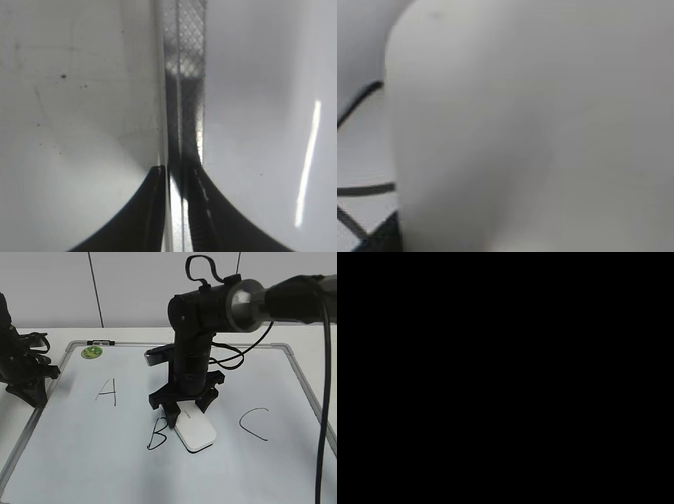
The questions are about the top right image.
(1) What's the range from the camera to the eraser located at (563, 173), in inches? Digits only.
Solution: 3.9
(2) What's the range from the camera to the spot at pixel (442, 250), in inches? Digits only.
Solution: 4.2
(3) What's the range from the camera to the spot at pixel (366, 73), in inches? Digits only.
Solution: 5.4
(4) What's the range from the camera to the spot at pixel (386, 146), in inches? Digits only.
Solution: 5.6
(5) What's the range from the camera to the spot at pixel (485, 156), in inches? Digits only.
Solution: 3.9
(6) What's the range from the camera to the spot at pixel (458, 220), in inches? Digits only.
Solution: 4.1
